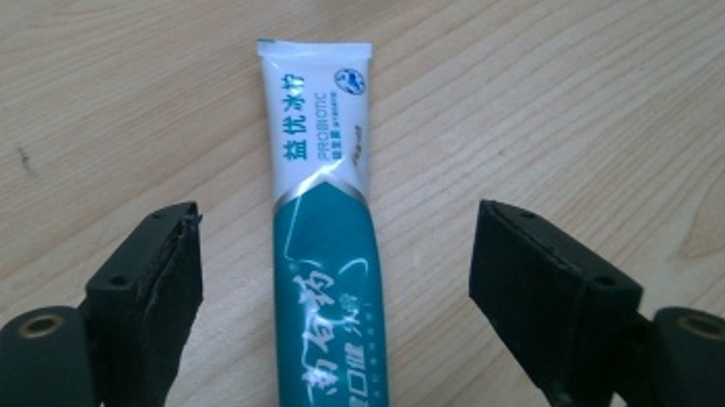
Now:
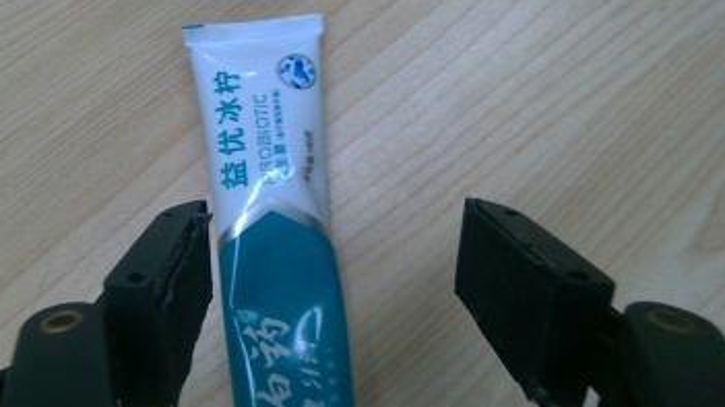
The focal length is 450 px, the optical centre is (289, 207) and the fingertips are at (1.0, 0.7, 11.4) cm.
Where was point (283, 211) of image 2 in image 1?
[335, 183]
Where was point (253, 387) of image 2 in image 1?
[300, 327]
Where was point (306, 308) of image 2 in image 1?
[350, 265]
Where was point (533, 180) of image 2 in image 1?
[543, 188]
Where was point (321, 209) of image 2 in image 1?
[364, 189]
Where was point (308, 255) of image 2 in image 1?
[352, 222]
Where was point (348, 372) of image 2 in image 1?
[383, 327]
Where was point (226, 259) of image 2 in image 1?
[282, 217]
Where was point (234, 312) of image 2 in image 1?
[288, 262]
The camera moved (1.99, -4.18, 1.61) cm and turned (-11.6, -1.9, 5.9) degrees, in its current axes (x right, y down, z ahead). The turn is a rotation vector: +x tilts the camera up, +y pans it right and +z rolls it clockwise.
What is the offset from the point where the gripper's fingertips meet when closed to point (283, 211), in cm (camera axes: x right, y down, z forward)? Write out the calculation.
Match in image 1: (335, 183)
Lens distortion: small
Corrected for the turn = (335, 183) rotated by (11.6, 1.9, -5.9) degrees = (344, 84)
Disparity in y = 84 − 211 = -127 px
Pixels from centre = 84 − 207 = -123 px
Depth = (focal length × move down − pixels from centre × move ahead) ÷ disparity = (450 × (-4.18) − (-123) × 1.61) ÷ (-127) = (-1881 − (-198.03)) ÷ (-127) = -1682.97 ÷ (-127) = 13.3 cm
Right of the camera = (x − centre x) × depth ÷ focal length = (283 − 289) × 13.3 ÷ 450 = -0.2 cm
Down from the camera = (y − centre y) × depth ÷ focal length = (211 − 207) × 13.3 ÷ 450 = 0.1 cm
Offset = (right, down, depth) − fingertips = (-0.2, 0.1, 13.3) − (1.0, 0.7, 11.4) = (-1.2, -0.6, 1.9) cm
Between the fingers? no
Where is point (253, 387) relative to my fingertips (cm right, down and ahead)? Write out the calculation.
Match in image 1: (300, 327)
Lens distortion: small
Corrected for the turn = (300, 327) rotated by (11.6, 1.9, -5.9) degrees = (322, 231)
Disparity in y = 231 − 387 = -156 px
Pixels from centre = 231 − 207 = 24 px
Depth = (focal length × move down − pixels from centre × move ahead) ÷ disparity = (450 × (-4.18) − 24 × 1.61) ÷ (-156) = (-1881 − 38.64) ÷ (-156) = -1919.64 ÷ (-156) = 12.3 cm
Right of the camera = (x − centre x) × depth ÷ focal length = (253 − 289) × 12.3 ÷ 450 = -1.0 cm
Down from the camera = (y − centre y) × depth ÷ focal length = (387 − 207) × 12.3 ÷ 450 = 4.9 cm
Offset = (right, down, depth) − fingertips = (-1.0, 4.9, 12.3) − (1.0, 0.7, 11.4) = (-2.0, 4.2, 0.9) cm
Between the fingers? no
